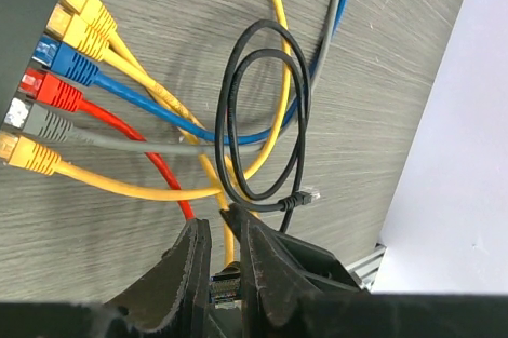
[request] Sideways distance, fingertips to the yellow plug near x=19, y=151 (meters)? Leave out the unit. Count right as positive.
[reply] -0.087
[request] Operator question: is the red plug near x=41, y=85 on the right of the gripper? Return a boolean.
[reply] false
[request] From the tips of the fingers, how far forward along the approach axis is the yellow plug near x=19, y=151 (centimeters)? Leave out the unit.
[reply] 4.4
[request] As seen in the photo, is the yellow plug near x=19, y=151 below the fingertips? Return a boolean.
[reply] false
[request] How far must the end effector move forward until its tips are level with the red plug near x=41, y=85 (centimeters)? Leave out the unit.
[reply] 6.6
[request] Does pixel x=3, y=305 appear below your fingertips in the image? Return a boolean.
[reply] true
